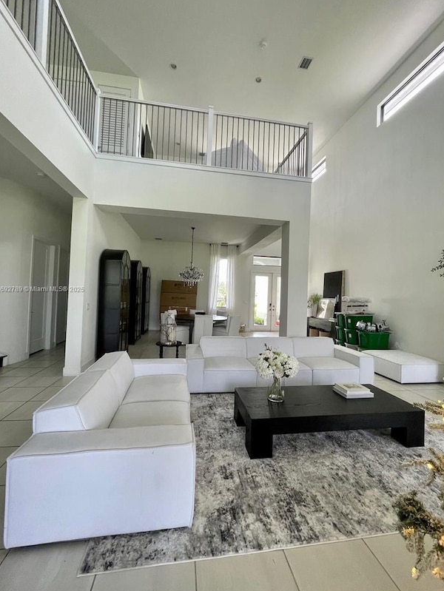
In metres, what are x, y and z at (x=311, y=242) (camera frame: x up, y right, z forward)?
(1.74, 2.97, 9.05)

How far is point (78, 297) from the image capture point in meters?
4.03

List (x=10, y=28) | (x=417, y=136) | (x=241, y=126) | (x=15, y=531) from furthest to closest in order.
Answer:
(x=241, y=126) > (x=417, y=136) > (x=10, y=28) > (x=15, y=531)

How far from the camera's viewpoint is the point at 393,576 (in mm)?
1296

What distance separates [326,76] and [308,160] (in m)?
2.24

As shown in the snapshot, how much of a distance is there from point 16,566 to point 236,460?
4.41 ft

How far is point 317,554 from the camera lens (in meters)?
1.39

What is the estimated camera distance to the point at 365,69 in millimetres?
5485

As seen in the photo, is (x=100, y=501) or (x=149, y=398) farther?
(x=149, y=398)

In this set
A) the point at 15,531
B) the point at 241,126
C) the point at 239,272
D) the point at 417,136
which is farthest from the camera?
the point at 239,272

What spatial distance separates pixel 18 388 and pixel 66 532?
2.76 m

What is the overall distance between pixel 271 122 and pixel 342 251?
3868mm

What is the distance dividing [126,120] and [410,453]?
21.2ft

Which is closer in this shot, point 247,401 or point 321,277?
point 247,401

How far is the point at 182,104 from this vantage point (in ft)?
22.6

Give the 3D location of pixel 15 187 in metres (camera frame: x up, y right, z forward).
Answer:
(1.74, -3.32, 4.42)

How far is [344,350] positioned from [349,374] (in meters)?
0.54

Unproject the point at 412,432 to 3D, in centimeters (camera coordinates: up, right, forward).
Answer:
(-116, 162, 236)

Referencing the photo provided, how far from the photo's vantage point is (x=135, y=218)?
621 centimetres

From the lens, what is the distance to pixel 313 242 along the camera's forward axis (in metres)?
8.91

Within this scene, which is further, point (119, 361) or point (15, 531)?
point (119, 361)

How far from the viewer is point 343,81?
19.0 feet

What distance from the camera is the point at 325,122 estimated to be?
23.7 feet
